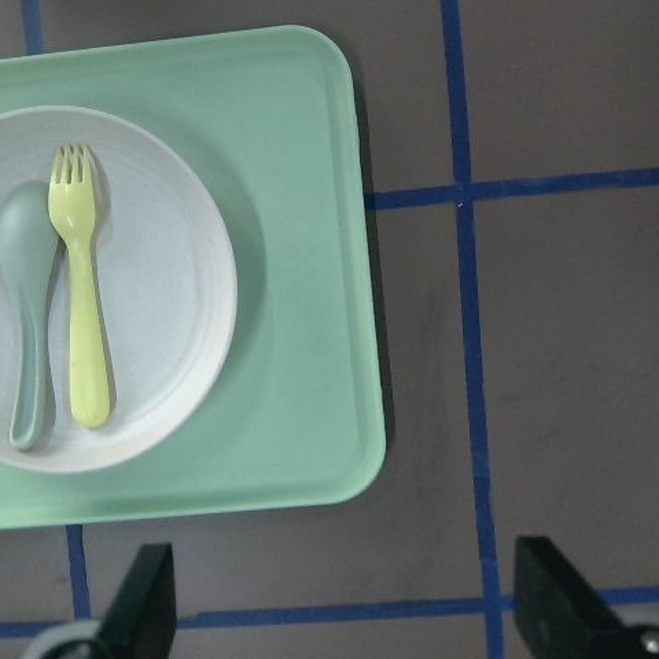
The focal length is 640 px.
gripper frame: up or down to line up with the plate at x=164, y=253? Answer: up
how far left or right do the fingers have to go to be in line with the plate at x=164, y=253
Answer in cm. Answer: 8.9 left
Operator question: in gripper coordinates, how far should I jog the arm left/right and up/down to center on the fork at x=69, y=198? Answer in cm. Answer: 14.0 left / 11.1 up
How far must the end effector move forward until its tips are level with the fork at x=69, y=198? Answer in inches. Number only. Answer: 8.2
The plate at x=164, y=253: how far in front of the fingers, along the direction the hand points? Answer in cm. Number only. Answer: 21.6
